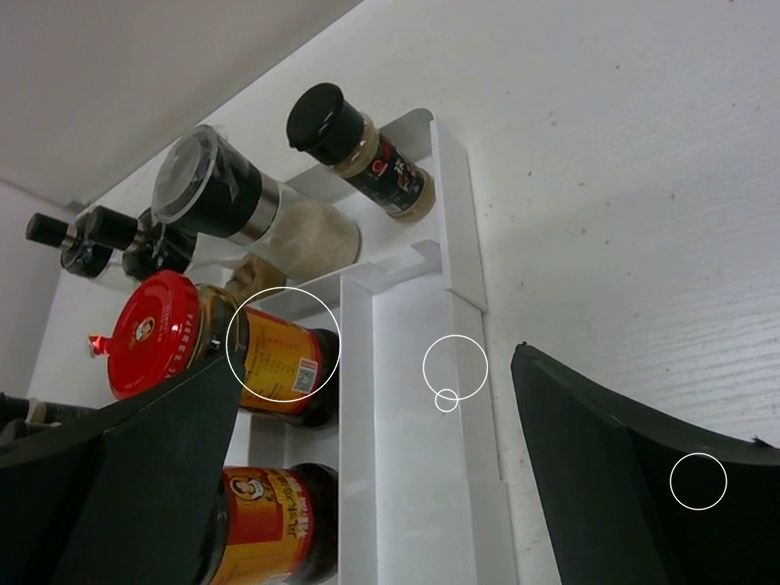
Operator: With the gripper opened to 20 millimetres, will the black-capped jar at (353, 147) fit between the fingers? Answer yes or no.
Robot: No.
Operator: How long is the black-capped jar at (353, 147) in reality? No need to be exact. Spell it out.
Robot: One hundred eight millimetres.
